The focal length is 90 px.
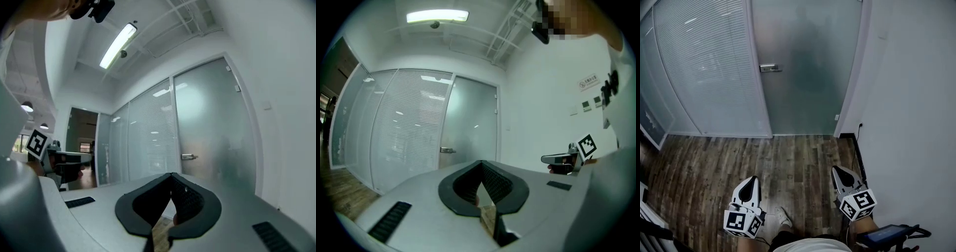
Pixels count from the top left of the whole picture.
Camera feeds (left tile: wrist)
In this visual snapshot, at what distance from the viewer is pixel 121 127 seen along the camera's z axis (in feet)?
6.772

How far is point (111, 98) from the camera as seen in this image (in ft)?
9.186

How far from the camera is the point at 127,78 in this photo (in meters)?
2.454

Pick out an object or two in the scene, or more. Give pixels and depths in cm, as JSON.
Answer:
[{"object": "handle", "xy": [188, 157], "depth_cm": 98.0}]

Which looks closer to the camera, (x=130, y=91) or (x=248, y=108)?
(x=248, y=108)

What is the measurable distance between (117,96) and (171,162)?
2570mm

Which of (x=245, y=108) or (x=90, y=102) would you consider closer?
(x=245, y=108)

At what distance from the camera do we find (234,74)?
2.446 feet

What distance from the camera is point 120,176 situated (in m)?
1.809

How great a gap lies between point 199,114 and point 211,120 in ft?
0.558

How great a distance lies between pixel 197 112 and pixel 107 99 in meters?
2.809

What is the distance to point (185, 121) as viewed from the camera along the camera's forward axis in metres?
1.104

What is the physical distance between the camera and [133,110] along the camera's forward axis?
1.871 metres

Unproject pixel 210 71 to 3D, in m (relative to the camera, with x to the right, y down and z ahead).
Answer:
(0.707, -0.789, 0.983)

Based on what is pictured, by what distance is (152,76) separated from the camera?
66.67 inches

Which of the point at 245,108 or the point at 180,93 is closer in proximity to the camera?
the point at 245,108

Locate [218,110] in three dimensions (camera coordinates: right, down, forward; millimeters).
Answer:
(685, -191, 854)

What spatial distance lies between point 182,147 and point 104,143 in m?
2.232
